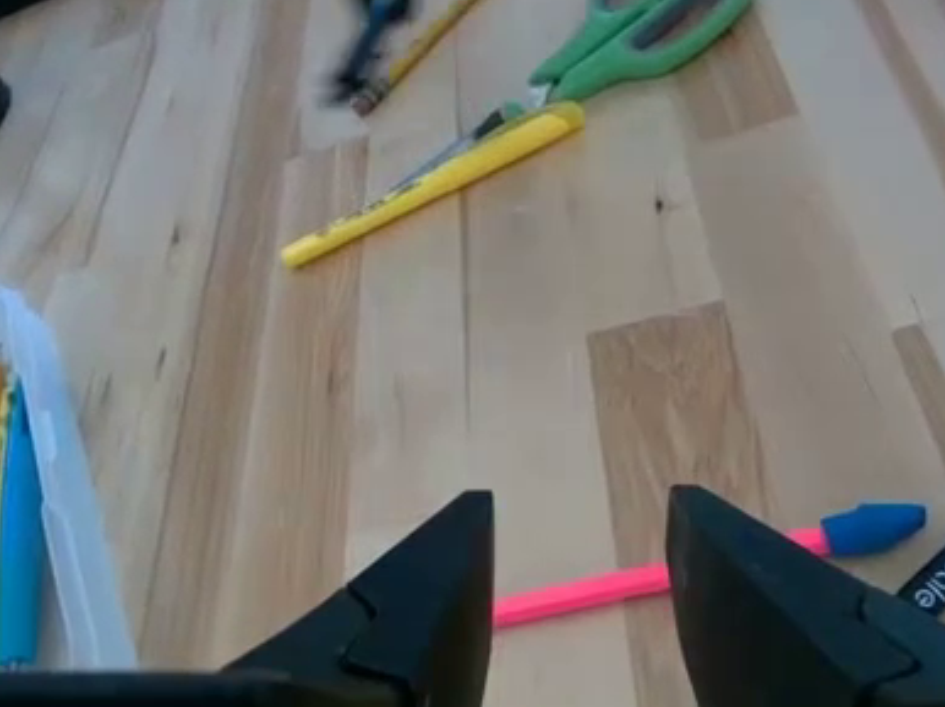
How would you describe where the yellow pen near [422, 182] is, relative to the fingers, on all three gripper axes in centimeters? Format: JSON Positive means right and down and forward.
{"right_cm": -4.9, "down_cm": -2.5, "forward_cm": 24.1}
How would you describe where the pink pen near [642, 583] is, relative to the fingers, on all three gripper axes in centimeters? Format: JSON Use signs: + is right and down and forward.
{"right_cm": 2.5, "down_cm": 6.7, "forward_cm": 8.7}
